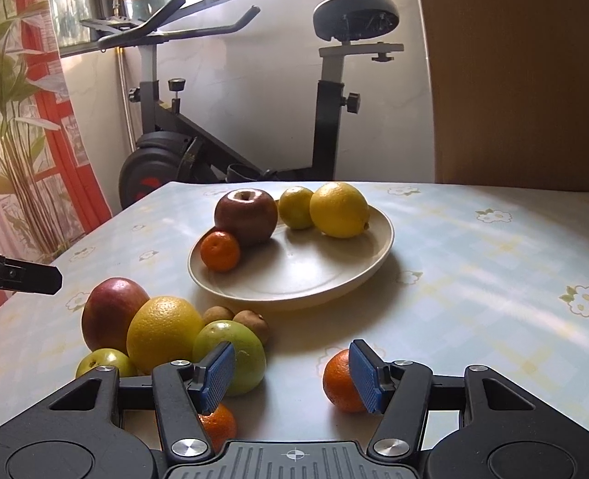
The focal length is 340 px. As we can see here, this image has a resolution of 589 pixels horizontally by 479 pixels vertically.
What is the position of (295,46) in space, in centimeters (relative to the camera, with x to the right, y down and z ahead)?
(0.4, -63.9, 100.6)

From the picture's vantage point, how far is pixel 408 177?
1.102 metres

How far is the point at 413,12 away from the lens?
828mm

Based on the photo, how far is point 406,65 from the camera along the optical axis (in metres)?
0.927

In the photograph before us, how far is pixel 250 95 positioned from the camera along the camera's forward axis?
1.145 metres

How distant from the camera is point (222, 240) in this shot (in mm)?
321

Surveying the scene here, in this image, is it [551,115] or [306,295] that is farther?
[551,115]

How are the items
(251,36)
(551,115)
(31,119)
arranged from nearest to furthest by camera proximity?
(551,115) → (31,119) → (251,36)

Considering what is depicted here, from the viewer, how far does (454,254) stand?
0.983ft

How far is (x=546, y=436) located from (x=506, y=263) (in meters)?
0.267

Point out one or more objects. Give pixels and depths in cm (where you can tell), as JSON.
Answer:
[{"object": "cream plate", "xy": [307, 281], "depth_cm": 29.7}, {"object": "exercise bike", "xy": [204, 137], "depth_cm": 96.6}, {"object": "small green apple", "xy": [103, 361]}, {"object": "loose orange", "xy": [342, 382]}]

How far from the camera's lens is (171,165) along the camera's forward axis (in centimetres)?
102.8

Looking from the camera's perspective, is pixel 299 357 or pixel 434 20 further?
pixel 434 20

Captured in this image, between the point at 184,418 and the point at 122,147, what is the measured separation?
146.6 cm

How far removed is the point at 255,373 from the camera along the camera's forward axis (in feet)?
0.637

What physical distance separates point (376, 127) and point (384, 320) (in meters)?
0.943

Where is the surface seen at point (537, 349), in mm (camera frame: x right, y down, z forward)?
(167, 71, 183)

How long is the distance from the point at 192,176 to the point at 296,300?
85.2cm
